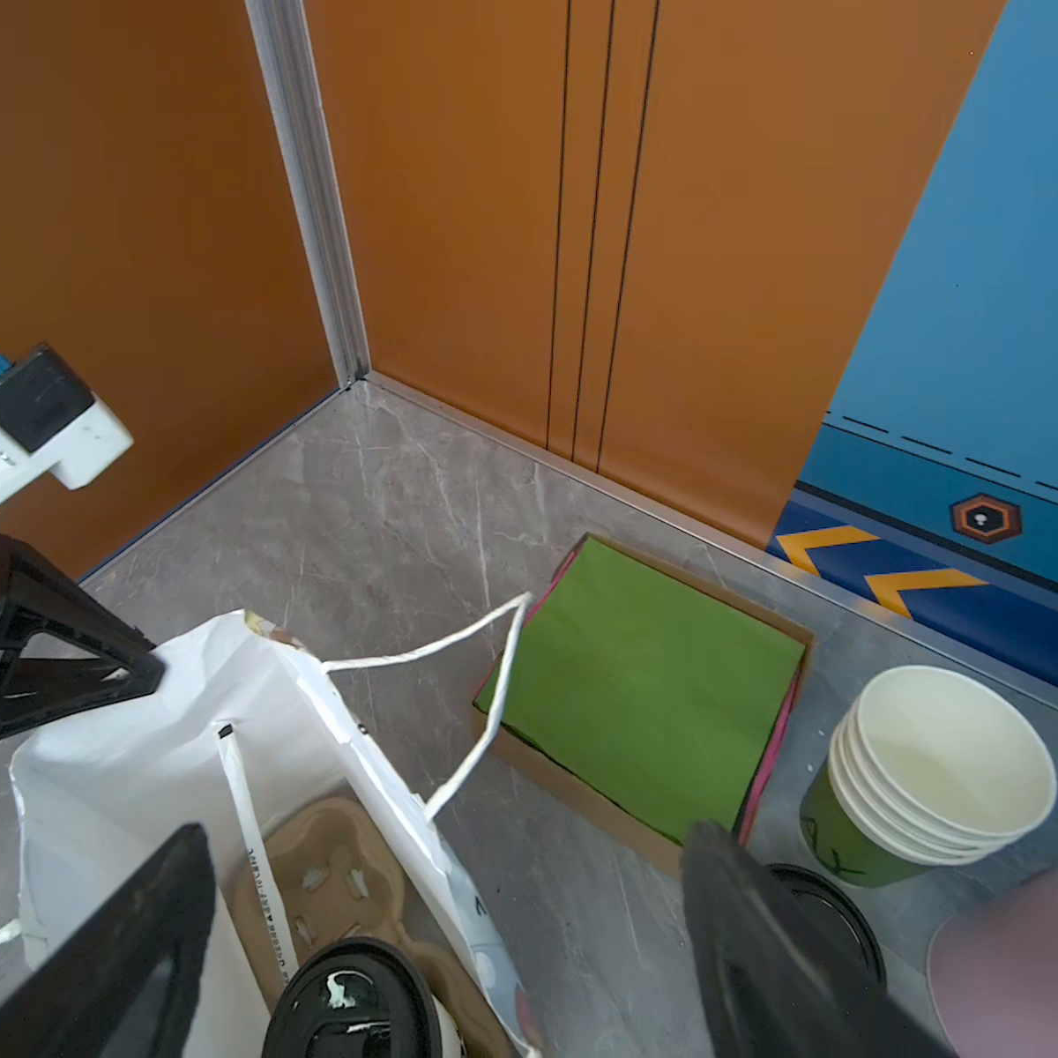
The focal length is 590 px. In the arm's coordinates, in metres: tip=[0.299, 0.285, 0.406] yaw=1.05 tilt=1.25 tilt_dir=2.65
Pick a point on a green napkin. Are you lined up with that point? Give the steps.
Green napkin: pixel (646, 679)
Where the gripper would land if lowered straight down: (484, 992)
Gap right in the picture ≈ 0.131 m
Gap up in the picture ≈ 0.227 m
Picture right, in the arm's axes = (cos(yaw), sin(yaw)) = (cos(1.05), sin(1.05)) = (0.498, 0.867)
Picture up, in the arm's axes = (-sin(yaw), cos(yaw)) = (-0.867, 0.498)
Move = gap right × picture right + gap up × picture up = 0.131 × (0.498, 0.867) + 0.227 × (-0.867, 0.498) = (-0.132, 0.227) m
New position = tip + move = (0.299, 0.285) + (-0.132, 0.227) = (0.167, 0.512) m
Distance to move = √((-0.132)² + 0.227²) = 0.263 m
Lined up (within 0.02 m)? 0.263 ≥ 0.02, so no
